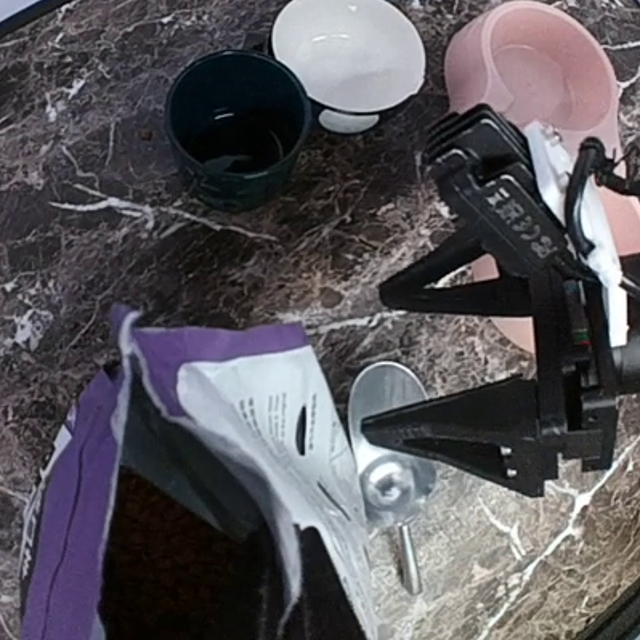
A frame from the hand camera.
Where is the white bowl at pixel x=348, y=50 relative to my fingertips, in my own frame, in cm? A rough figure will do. Right: 5 cm, up: 7 cm, forward: 37 cm.
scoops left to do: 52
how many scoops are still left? 52 scoops
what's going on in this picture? a black robot gripper hovers over a dark marbled table with a few bowls, a pink dish, a metal scoop-like thing and an open purple and white bag.
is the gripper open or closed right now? it's open, with a gap between its two fingers.
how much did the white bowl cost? can't tell from the photo
